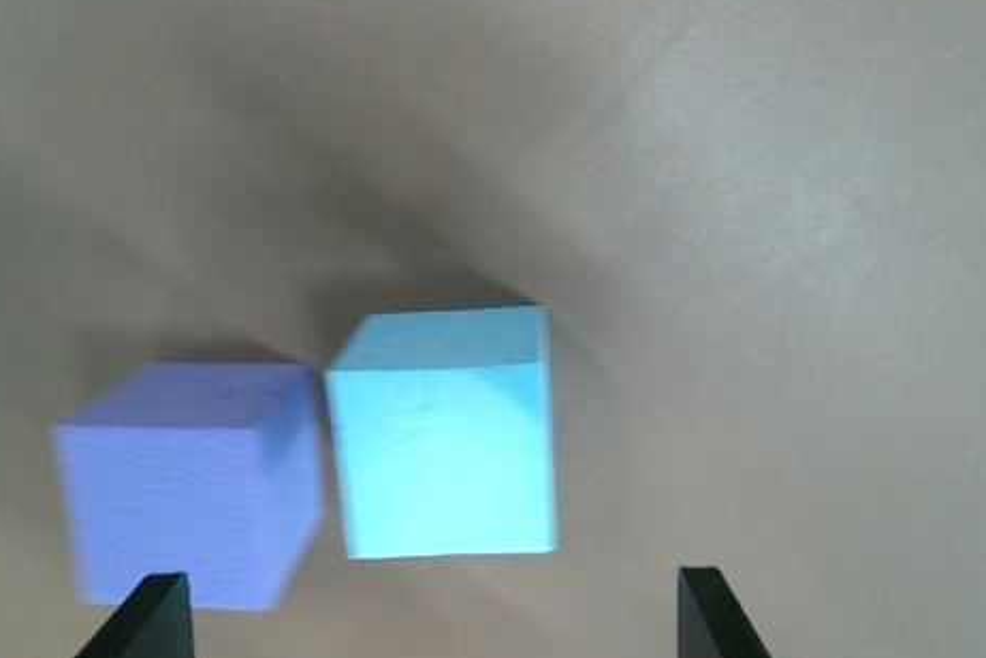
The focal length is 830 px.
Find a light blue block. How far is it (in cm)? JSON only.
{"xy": [444, 430], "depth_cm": 23.4}
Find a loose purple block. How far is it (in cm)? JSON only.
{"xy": [193, 483], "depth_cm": 24.4}
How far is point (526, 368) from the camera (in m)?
0.227
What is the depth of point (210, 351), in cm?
29.2
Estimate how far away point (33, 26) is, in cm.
26.9
